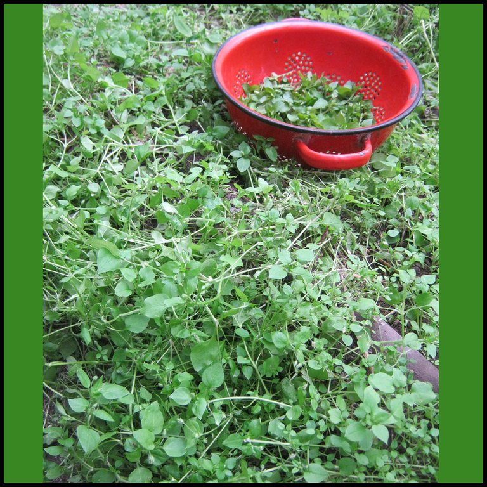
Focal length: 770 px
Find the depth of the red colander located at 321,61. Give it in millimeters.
The depth is 1030 mm.
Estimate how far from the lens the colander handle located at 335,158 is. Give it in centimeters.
The depth is 86.3 cm.
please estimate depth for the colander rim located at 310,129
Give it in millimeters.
It's 860 mm away.
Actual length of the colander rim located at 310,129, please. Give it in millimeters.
Best guess, 233 mm.
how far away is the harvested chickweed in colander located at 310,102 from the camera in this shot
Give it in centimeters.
Looks like 97.3 cm.
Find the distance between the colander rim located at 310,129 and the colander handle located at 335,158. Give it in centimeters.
Close to 4.3 cm.
